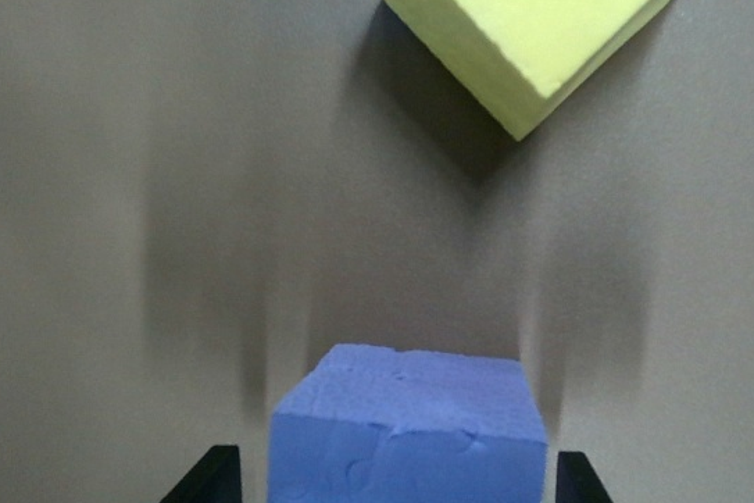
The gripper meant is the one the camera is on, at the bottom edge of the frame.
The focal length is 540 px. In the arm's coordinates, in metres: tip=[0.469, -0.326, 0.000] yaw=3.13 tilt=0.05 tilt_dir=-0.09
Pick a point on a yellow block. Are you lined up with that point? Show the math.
Yellow block: at (522, 13)
Spot straight below the gripper: (399, 479)
Offset right in the image ≈ 0.032 m
Offset up in the image ≈ 0.116 m
Image right, in the arm's axes = (cos(yaw), sin(yaw)) = (cos(3.13), sin(3.13)) = (-1.000, 0.012)
Image up, in the arm's axes = (-sin(yaw), cos(yaw)) = (-0.012, -1.000)
Move = offset right × image right + offset up × image up = 0.032 × (-1.000, 0.012) + 0.116 × (-0.012, -1.000) = (-0.033, -0.116) m
Goal = tip + move = (0.469, -0.326) + (-0.033, -0.116) = (0.436, -0.442) m
Distance to move = √((-0.033)² + (-0.116)²) = 0.121 m
Lined up (within 0.02 m)? 0.121 ≥ 0.02, so no
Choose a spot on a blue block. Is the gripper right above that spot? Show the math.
Blue block: at (408, 456)
Spot straight below the gripper: (399, 479)
Offset right in the image ≈ 0.008 m
Offset up in the image ≈ 0.029 m
Image right, in the arm's axes = (cos(yaw), sin(yaw)) = (cos(3.13), sin(3.13)) = (-1.000, 0.012)
Image up, in the arm's axes = (-sin(yaw), cos(yaw)) = (-0.012, -1.000)
Move = offset right × image right + offset up × image up = 0.008 × (-1.000, 0.012) + 0.029 × (-0.012, -1.000) = (-0.008, -0.029) m
Goal = tip + move = (0.469, -0.326) + (-0.008, -0.029) = (0.461, -0.355) m
Distance to move = √((-0.008)² + (-0.029)²) = 0.030 m
Lined up (within 0.02 m)? 0.030 ≥ 0.02, so no
